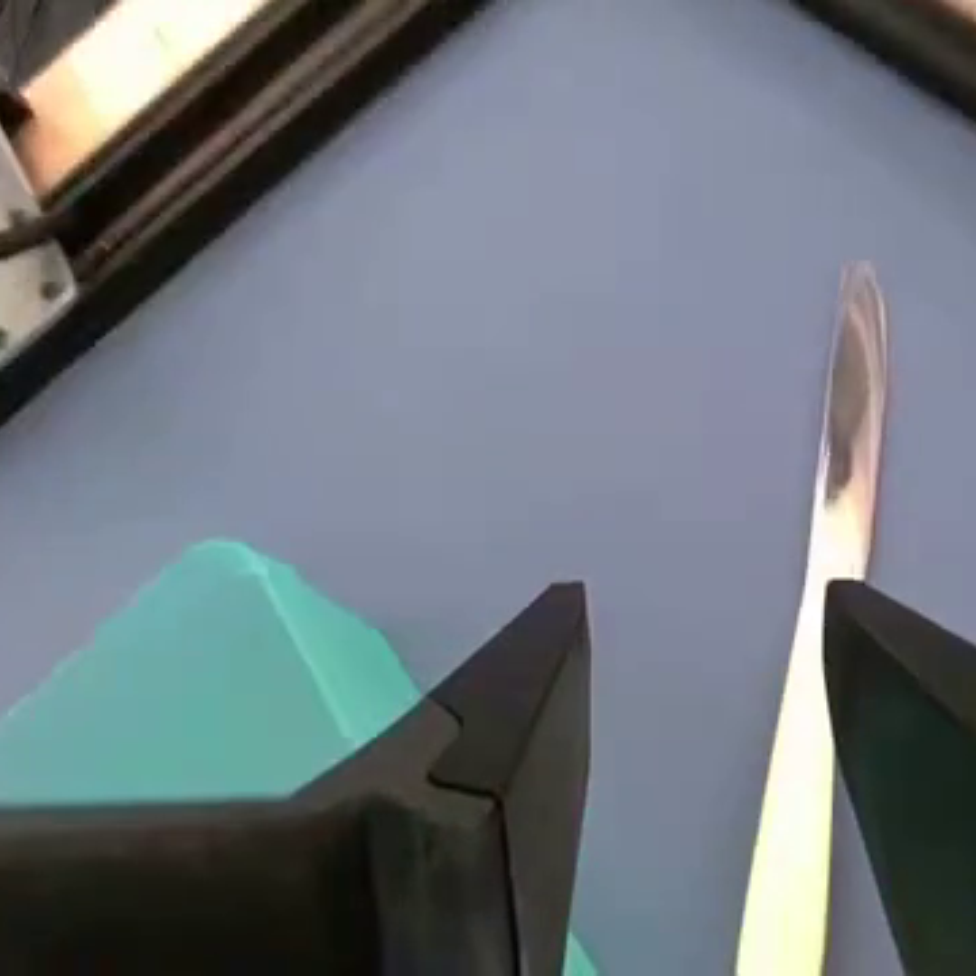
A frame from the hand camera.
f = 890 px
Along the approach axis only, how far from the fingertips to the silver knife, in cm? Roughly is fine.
about 9 cm

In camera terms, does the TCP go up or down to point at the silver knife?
down

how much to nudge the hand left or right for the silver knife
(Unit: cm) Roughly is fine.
right by 4 cm

